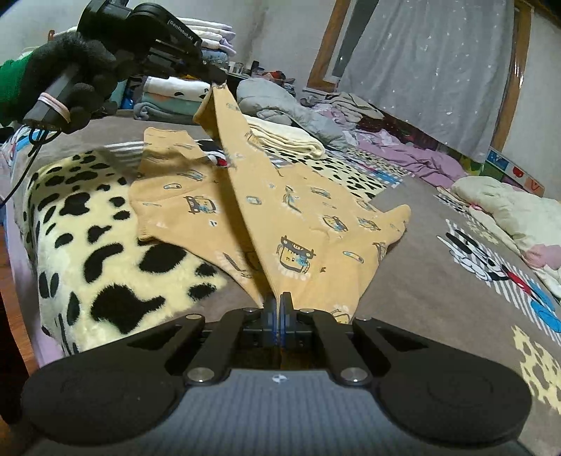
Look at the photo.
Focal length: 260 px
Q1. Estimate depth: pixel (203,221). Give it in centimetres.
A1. 22.5 cm.

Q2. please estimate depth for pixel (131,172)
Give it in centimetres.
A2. 26.8 cm.

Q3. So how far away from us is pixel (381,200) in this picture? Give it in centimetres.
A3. 47.5 cm.

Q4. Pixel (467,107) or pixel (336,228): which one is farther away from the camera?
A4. Pixel (467,107).

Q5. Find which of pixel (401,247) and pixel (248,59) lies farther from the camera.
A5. Pixel (248,59).

